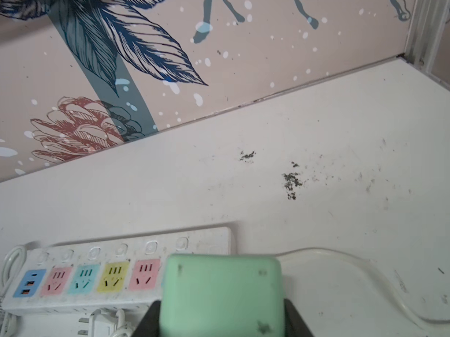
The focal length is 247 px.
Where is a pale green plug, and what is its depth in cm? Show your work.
Location: (221, 285)
Edges: (159, 320), (285, 324)
Size in pixels = √((285 − 159)² + (324 − 320)²) = 126 px
True size ≈ 3.9 cm
Distance from the camera = focal length × true size / size in pixels = 247 × 3.9 / 126 = 7.6 cm
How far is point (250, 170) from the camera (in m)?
0.394
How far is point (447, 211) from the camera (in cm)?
27.3
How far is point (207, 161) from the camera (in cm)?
43.3
